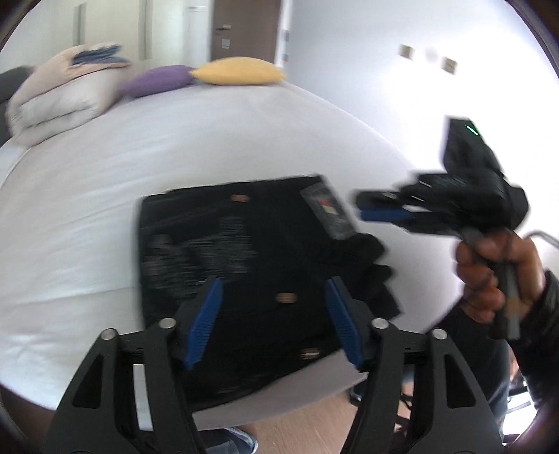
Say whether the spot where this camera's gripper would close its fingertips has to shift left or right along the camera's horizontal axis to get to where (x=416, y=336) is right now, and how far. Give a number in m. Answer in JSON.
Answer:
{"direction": "right", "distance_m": 0.059}

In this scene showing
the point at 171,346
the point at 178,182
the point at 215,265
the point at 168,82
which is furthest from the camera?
the point at 168,82

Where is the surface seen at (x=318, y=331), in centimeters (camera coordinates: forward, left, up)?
(19.0, -4.2, -10.6)

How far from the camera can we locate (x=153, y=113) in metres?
0.636

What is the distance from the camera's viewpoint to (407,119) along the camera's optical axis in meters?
1.253

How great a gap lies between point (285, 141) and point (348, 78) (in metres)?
1.770

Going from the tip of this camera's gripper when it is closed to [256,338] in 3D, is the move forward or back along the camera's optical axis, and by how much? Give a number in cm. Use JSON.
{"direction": "forward", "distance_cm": 4.8}

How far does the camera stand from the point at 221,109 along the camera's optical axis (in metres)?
0.657

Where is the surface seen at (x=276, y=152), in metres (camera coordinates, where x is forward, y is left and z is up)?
(0.462, -0.002, 0.161)

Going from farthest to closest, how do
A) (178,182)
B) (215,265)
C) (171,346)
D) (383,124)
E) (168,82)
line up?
(383,124) > (168,82) > (178,182) > (215,265) > (171,346)

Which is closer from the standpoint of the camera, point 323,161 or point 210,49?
point 323,161

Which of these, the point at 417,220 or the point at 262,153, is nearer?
the point at 417,220

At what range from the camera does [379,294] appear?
0.229 metres

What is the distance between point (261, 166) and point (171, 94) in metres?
0.844

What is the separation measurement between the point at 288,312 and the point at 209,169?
0.995 feet

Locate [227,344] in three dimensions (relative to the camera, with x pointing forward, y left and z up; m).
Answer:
(0.171, 0.044, -0.110)

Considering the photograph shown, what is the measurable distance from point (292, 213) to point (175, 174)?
24.4 centimetres

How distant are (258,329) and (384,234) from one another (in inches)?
9.70

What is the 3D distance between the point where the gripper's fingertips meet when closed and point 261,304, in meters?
0.086

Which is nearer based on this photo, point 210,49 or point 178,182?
point 178,182

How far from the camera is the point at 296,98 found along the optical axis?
80.1 centimetres

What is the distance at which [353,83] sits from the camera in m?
1.607

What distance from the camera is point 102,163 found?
1.284 feet

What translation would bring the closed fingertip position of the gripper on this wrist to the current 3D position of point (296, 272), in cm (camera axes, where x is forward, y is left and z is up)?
(10.2, -2.3, -1.9)

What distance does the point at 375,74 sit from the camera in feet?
4.394

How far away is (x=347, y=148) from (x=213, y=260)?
1.500ft

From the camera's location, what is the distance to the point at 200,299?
94mm
